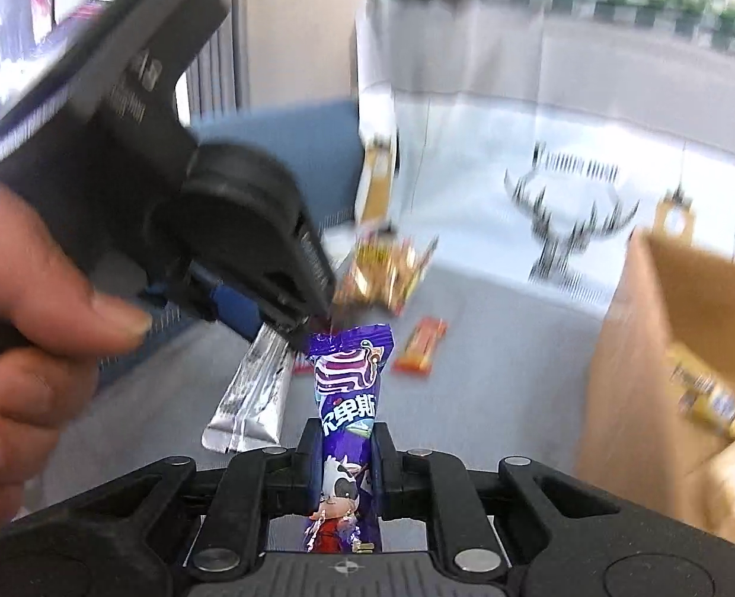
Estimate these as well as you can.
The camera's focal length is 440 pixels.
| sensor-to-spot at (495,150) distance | 58.9 cm. |
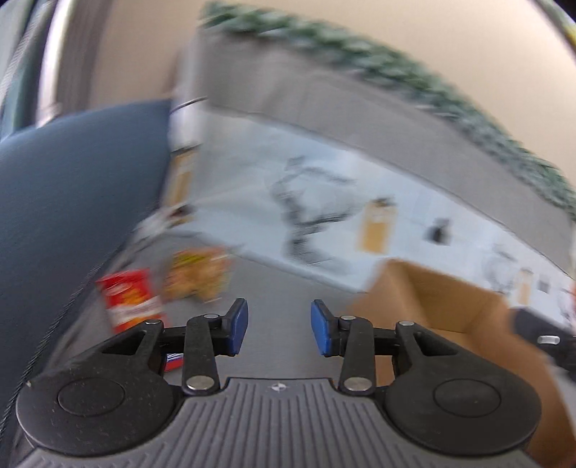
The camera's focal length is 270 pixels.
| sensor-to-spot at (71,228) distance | 19.5 cm. |
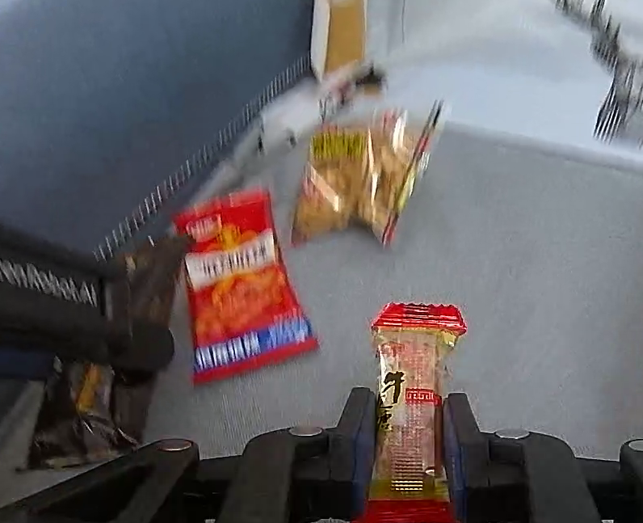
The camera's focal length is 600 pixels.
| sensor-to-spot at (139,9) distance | 34.5 cm. |
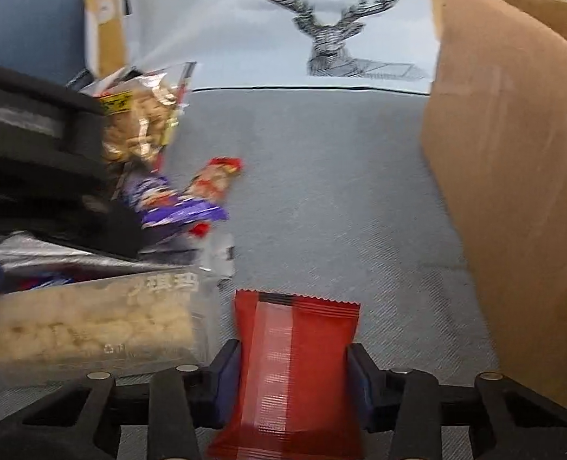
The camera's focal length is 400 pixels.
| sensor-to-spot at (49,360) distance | 14.4 cm. |
